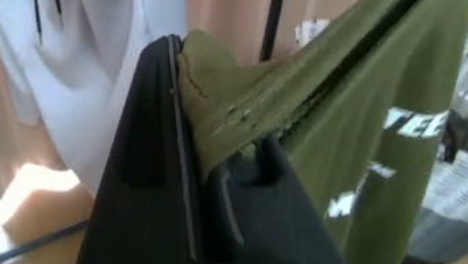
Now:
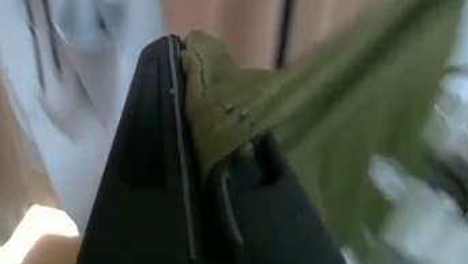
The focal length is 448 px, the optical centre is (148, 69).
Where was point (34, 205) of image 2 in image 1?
[26, 164]
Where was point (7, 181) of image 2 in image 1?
out of view
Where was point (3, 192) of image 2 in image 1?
out of view
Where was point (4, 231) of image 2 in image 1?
out of view
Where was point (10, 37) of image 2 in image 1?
out of view
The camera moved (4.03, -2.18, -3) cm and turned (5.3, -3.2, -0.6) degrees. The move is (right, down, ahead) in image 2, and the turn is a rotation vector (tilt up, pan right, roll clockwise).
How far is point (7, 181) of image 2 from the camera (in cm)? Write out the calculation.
In image 1: out of view, so can't triangulate
Estimated depth ≈ 102.4 cm
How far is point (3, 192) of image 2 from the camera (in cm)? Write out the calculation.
In image 1: out of view, so can't triangulate
Estimated depth ≈ 103.5 cm
